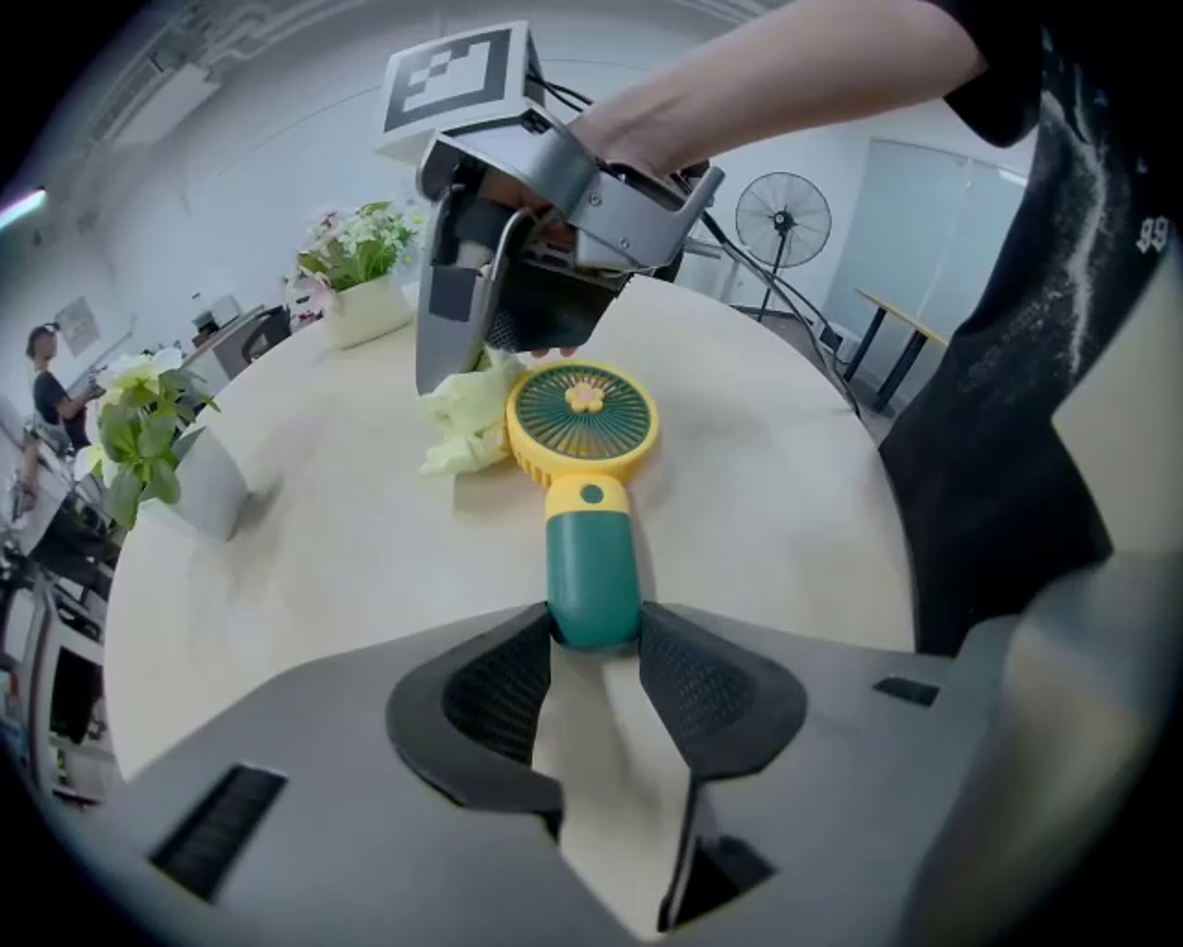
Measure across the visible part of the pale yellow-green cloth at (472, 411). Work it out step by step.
Physical size ~ 5.0 cm
Edge pixels: (471, 373), (474, 471)
Apparent size = sqrt((474 - 471)**2 + (471 - 373)**2) = 98 px
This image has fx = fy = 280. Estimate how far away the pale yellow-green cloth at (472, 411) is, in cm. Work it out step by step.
Depth = focal length * physical size / apparent size = 280 * 5.0 / 98 = 14.3 cm
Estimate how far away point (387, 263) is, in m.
0.26
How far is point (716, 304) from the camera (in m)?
0.41
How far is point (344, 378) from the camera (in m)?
0.25
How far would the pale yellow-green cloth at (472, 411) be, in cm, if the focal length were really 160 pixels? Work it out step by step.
Depth = focal length * physical size / apparent size = 160 * 5.0 / 98 = 8.2 cm
